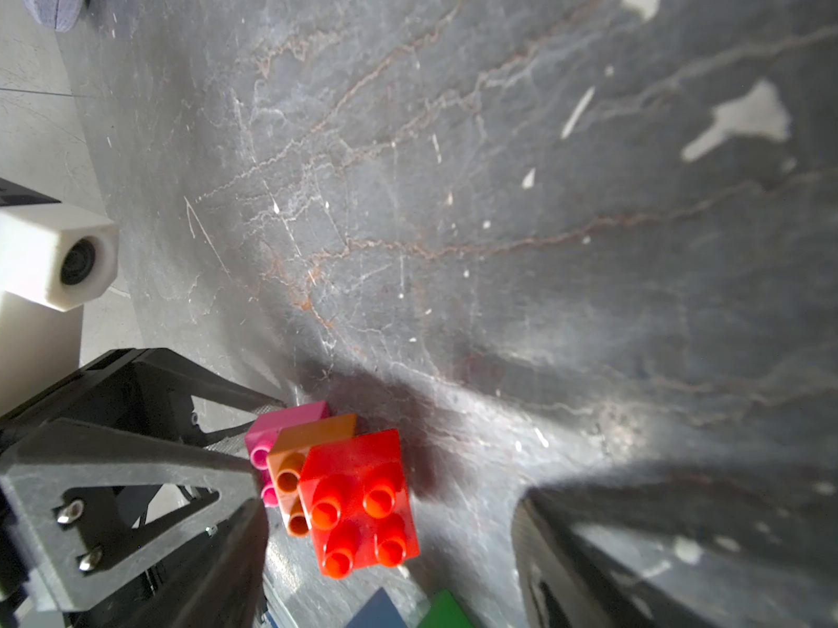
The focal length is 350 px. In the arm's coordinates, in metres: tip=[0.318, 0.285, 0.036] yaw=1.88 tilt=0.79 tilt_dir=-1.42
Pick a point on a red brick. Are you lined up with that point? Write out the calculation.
Red brick: pixel (357, 501)
Going straight down, the gripper lands at: (453, 466)
Error right in the image: about -0.018 m
Error up in the image: about -0.009 m
Image right, in the arm's axes = (cos(yaw), sin(yaw)) = (cos(1.88), sin(1.88)) = (-0.304, 0.953)
Image up, in the arm's axes = (-sin(yaw), cos(yaw)) = (-0.953, -0.304)
Move = error right * image right + error up * image up = -0.018 * (-0.304, 0.953) + (-0.009) * (-0.953, -0.304) = (0.014, -0.014) m
Target = tip + move = (0.318, 0.285) + (0.014, -0.014) = (0.332, 0.271) m
Length of the move = sqrt(0.014^2 + (-0.014)^2) = 0.01980 m
Lined up (within 0.02 m)? 0.01980 < 0.02, so yes
